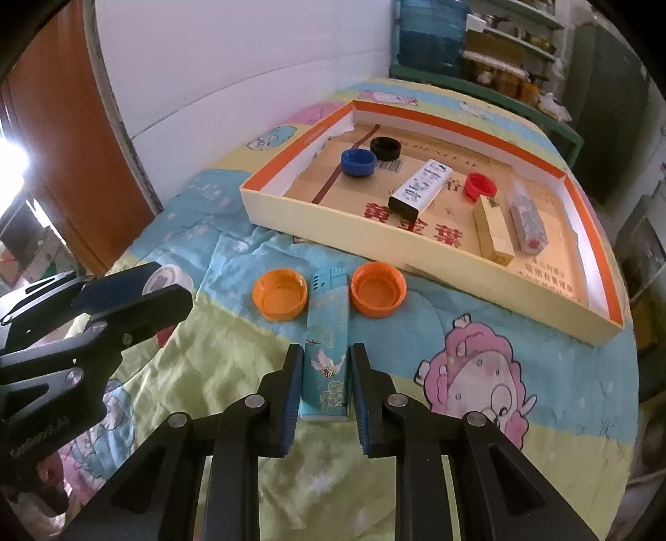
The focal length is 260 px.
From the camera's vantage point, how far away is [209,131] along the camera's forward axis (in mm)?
229

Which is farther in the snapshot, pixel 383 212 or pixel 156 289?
pixel 383 212

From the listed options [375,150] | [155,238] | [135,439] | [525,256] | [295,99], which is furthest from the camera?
[295,99]

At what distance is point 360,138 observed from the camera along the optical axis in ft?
0.833

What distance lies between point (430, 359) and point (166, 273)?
14.7 centimetres

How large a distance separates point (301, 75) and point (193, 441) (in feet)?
1.530

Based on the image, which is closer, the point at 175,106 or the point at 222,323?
the point at 222,323

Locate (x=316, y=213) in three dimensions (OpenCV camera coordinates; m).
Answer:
(-0.007, -0.041, 0.145)

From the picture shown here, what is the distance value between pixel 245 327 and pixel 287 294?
30 millimetres

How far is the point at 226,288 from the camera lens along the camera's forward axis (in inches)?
5.99

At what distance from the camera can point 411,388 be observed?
4.56 inches

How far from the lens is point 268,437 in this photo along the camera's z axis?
6.8 cm

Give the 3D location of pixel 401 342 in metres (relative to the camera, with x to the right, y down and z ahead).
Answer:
(0.039, 0.031, 0.130)

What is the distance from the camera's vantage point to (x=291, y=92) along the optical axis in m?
0.318

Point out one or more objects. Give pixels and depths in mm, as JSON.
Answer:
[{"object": "blue cap", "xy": [357, 162], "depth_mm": 209}, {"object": "quilt", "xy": [478, 353], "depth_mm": 122}, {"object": "teal lighter", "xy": [326, 353], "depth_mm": 117}, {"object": "black cap", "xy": [386, 149], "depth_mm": 220}, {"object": "red cap", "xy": [481, 186], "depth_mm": 190}]

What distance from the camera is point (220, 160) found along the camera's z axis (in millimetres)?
251

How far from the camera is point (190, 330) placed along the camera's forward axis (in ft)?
0.448

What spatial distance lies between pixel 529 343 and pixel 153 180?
0.337 metres
